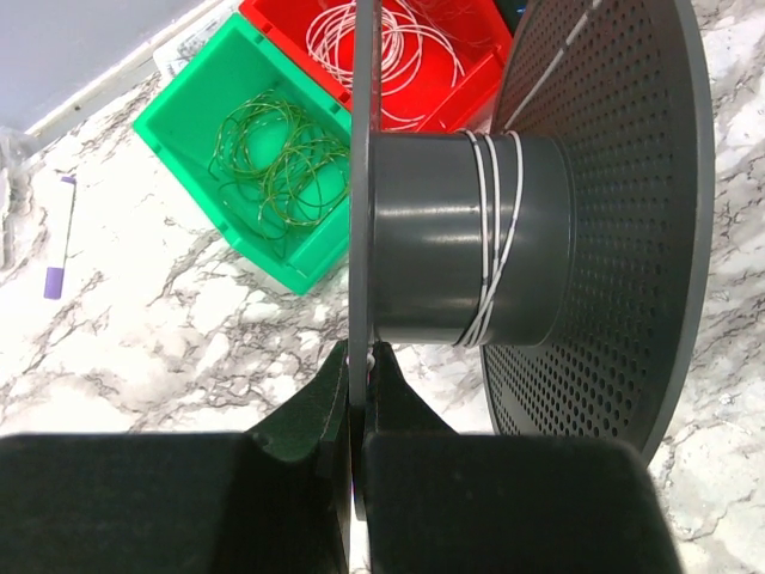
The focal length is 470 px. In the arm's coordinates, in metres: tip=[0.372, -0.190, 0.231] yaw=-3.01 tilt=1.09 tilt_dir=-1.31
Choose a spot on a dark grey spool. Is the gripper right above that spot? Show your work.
Dark grey spool: pixel (442, 239)
Spot straight below the gripper: (444, 372)
Error right in the picture ≈ 0.026 m
Error up in the picture ≈ 0.034 m
Picture right, in the arm's axes = (cos(yaw), sin(yaw)) = (cos(-3.01), sin(-3.01)) = (-0.991, -0.131)
Picture up, in the arm's axes = (-sin(yaw), cos(yaw)) = (0.131, -0.991)
Move = error right × picture right + error up × picture up = 0.026 × (-0.991, -0.131) + 0.034 × (0.131, -0.991) = (-0.021, -0.037) m
Goal = tip + move = (0.372, -0.190) + (-0.021, -0.037) = (0.351, -0.227) m
Distance to move = √((-0.021)² + (-0.037)²) = 0.043 m
Lined up (within 0.02 m)? 0.043 ≥ 0.02, so no
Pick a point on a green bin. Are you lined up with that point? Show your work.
Green bin: pixel (191, 114)
Spot straight below the gripper: (444, 372)
Error right in the picture ≈ -0.192 m
Error up in the picture ≈ 0.206 m
Picture right, in the arm's axes = (cos(yaw), sin(yaw)) = (cos(-3.01), sin(-3.01)) = (-0.991, -0.131)
Picture up, in the arm's axes = (-sin(yaw), cos(yaw)) = (0.131, -0.991)
Move = error right × picture right + error up × picture up = -0.192 × (-0.991, -0.131) + 0.206 × (0.131, -0.991) = (0.217, -0.179) m
Goal = tip + move = (0.372, -0.190) + (0.217, -0.179) = (0.589, -0.369) m
Distance to move = √(0.217² + (-0.179)²) = 0.281 m
Lined up (within 0.02 m)? 0.281 ≥ 0.02, so no
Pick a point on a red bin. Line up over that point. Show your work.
Red bin: pixel (478, 84)
Spot straight below the gripper: (444, 372)
Error right in the picture ≈ 0.036 m
Error up in the picture ≈ 0.204 m
Picture right, in the arm's axes = (cos(yaw), sin(yaw)) = (cos(-3.01), sin(-3.01)) = (-0.991, -0.131)
Picture up, in the arm's axes = (-sin(yaw), cos(yaw)) = (0.131, -0.991)
Move = error right × picture right + error up × picture up = 0.036 × (-0.991, -0.131) + 0.204 × (0.131, -0.991) = (-0.009, -0.207) m
Goal = tip + move = (0.372, -0.190) + (-0.009, -0.207) = (0.363, -0.397) m
Distance to move = √((-0.009)² + (-0.207)²) = 0.207 m
Already lined up (within 0.02 m)? 0.207 ≥ 0.02, so no
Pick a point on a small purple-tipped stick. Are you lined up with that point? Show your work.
Small purple-tipped stick: pixel (56, 275)
Spot straight below the gripper: (444, 372)
Error right in the picture ≈ -0.376 m
Error up in the picture ≈ 0.096 m
Picture right, in the arm's axes = (cos(yaw), sin(yaw)) = (cos(-3.01), sin(-3.01)) = (-0.991, -0.131)
Picture up, in the arm's axes = (-sin(yaw), cos(yaw)) = (0.131, -0.991)
Move = error right × picture right + error up × picture up = -0.376 × (-0.991, -0.131) + 0.096 × (0.131, -0.991) = (0.385, -0.046) m
Goal = tip + move = (0.372, -0.190) + (0.385, -0.046) = (0.757, -0.236) m
Distance to move = √(0.385² + (-0.046)²) = 0.388 m
Lined up (within 0.02 m)? 0.388 ≥ 0.02, so no
